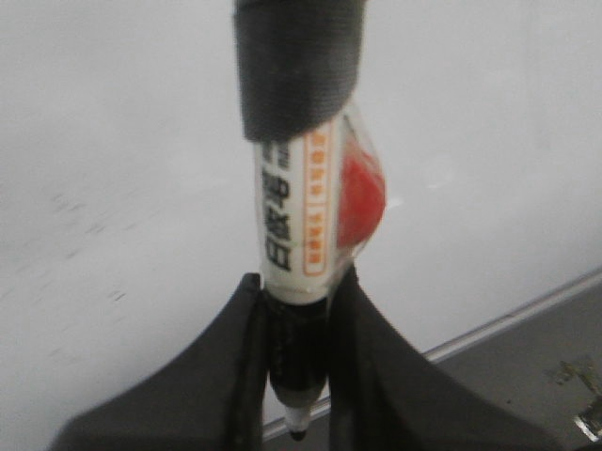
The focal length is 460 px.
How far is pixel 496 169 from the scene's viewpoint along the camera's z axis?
30.8 cm

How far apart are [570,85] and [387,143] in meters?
0.122

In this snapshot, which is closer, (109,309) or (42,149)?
(42,149)

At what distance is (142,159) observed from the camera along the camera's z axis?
0.845ft

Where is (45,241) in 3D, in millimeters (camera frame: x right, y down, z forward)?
(-144, 21, 262)

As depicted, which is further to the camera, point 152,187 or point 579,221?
point 579,221

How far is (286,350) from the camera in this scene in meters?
0.102

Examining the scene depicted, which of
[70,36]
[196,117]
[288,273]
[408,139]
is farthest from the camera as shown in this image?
[408,139]

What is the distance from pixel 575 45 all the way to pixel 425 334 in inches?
9.00

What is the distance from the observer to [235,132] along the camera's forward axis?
26.4 cm

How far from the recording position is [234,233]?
0.290 meters

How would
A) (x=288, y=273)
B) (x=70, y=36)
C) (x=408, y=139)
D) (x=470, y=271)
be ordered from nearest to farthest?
1. (x=288, y=273)
2. (x=70, y=36)
3. (x=408, y=139)
4. (x=470, y=271)

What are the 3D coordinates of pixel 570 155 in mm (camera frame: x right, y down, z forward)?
(181, -33, 314)

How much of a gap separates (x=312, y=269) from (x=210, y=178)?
0.192 m

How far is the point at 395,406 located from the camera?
6.6 centimetres

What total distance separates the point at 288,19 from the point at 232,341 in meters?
0.056

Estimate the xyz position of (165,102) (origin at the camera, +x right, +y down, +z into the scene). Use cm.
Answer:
(-7.3, -5.5, 24.8)

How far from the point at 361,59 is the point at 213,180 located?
4.35 inches

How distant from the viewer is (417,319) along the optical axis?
357 millimetres

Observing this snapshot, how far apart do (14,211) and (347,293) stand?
22.2 cm

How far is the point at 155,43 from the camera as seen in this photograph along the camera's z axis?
0.774 ft

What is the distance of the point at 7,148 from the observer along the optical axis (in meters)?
0.239

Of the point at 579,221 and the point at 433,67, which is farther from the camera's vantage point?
the point at 579,221
